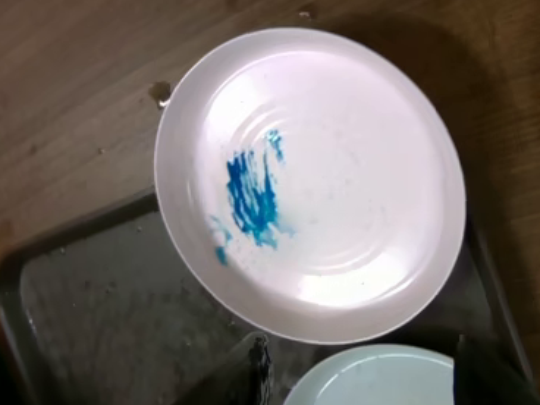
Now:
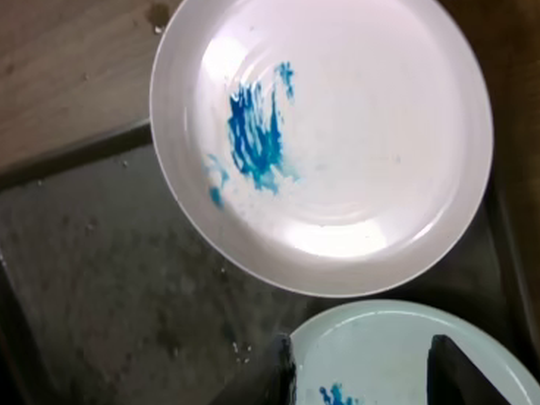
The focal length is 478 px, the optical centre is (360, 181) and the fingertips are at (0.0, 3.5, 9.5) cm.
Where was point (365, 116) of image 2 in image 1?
[349, 172]
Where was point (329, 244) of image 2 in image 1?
[328, 292]
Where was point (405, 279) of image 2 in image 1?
[402, 322]
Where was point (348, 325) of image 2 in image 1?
[352, 369]
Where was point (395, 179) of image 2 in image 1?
[382, 228]
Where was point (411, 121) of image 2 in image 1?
[391, 173]
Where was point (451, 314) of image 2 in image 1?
[445, 355]
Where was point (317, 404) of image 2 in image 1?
out of view
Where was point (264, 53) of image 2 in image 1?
[254, 122]
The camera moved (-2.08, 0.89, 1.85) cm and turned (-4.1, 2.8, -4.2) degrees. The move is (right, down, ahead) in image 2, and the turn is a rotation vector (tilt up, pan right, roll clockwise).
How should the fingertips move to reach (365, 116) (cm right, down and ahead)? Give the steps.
In image 1: (349, 172)
Lens distortion: small
Without the rotation = (349, 172) rotated by (4.1, -2.8, 4.2) degrees = (327, 136)
Parallax in x = 327 - 365 = -38 px
Pixels from centre = 327 - 360 = -33 px
Depth = (focal length * move right - pixels from centre * move ahead) / parallax = (478 * (-2.08) - (-33) * 1.85) / (-38) = (-994.24 - (-61.05)) / (-38) = -933.19 / (-38) = 24.6 cm
Right of the camera = (x - centre x) * depth / focal length = (365 - 360) * 24.6 / 478 = 0.3 cm
Down from the camera = (y - centre y) * depth / focal length = (116 - 181) * 24.6 / 478 = -3.3 cm
Offset = (right, down, depth) - fingertips = (0.3, -3.3, 24.6) - (0.0, 3.5, 9.5) = (0.3, -6.8, 15.1) cm
Between the fingers? no
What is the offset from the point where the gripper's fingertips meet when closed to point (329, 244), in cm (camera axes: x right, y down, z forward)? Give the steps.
In image 1: (328, 292)
Lens distortion: small
Without the rotation = (328, 292) rotated by (4.1, -2.8, 4.2) degrees = (298, 253)
Parallax in x = 298 - 329 = -31 px
Pixels from centre = 298 - 360 = -62 px
Depth = (focal length * move right - pixels from centre * move ahead) / parallax = (478 * (-2.08) - (-62) * 1.85) / (-31) = (-994.24 - (-114.7)) / (-31) = -879.54 / (-31) = 28.4 cm
Right of the camera = (x - centre x) * depth / focal length = (329 - 360) * 28.4 / 478 = -1.8 cm
Down from the camera = (y - centre y) * depth / focal length = (244 - 181) * 28.4 / 478 = 3.7 cm
Offset = (right, down, depth) - fingertips = (-1.8, 3.7, 28.4) - (0.0, 3.5, 9.5) = (-1.8, 0.2, 18.9) cm
Between the fingers? no
